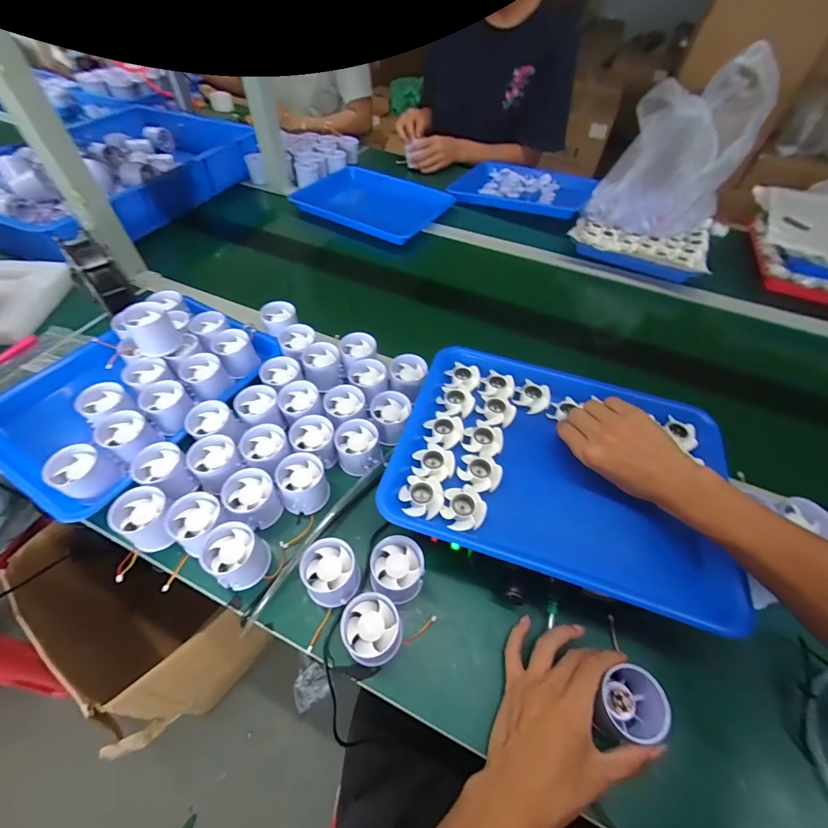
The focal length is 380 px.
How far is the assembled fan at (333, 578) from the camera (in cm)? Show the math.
Endpoints: (330, 537), (330, 609)
True size ≈ 7.3 cm
Size in pixels = 609 − 537 = 72 px
Depth = focal length × true size ÷ size in pixels = 380 × 7.3 ÷ 72 = 38.5 cm
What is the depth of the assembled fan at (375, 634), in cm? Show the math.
Endpoints: (371, 591), (371, 667)
True size ≈ 7.2 cm
Size in pixels = 667 − 591 = 76 px
Depth = focal length × true size ÷ size in pixels = 380 × 7.2 ÷ 76 = 36.0 cm
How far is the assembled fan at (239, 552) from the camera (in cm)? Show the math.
Endpoints: (209, 533), (262, 580)
True size ≈ 7.3 cm
Size in pixels = √((262 − 209)² + (580 − 533)²) = 71 px
Depth = focal length × true size ÷ size in pixels = 380 × 7.3 ÷ 71 = 39.1 cm
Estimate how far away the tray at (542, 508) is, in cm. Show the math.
Endpoints: (379, 483), (755, 612)
True size ≈ 44.5 cm
Size in pixels = √((755 − 379)² + (612 − 483)²) = 398 px
Depth = focal length × true size ÷ size in pixels = 380 × 44.5 ÷ 398 = 42.5 cm
